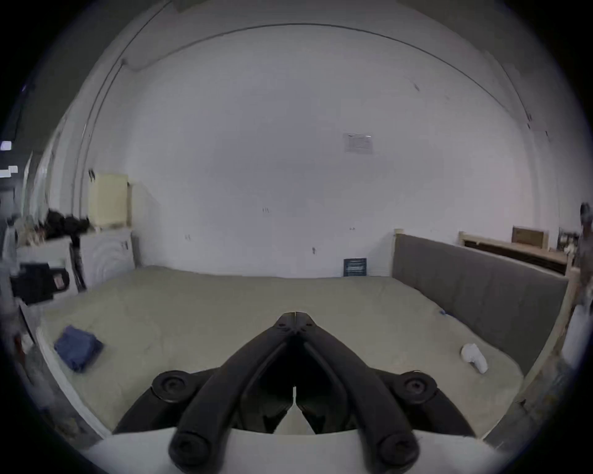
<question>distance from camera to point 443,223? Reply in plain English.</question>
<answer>I'd estimate 120 cm.</answer>
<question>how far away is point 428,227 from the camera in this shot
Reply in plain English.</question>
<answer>Estimated at 121 cm.</answer>
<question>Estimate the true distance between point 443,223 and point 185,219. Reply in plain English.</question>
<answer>I'd say 219 cm.</answer>
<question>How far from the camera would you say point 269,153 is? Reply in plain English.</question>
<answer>116 cm from the camera.</answer>
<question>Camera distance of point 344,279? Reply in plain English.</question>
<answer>Somewhere near 112 cm.</answer>
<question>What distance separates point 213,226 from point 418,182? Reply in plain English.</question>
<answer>Around 165 cm.</answer>
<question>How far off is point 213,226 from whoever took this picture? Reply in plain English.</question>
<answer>It's roughly 121 cm from the lens.</answer>
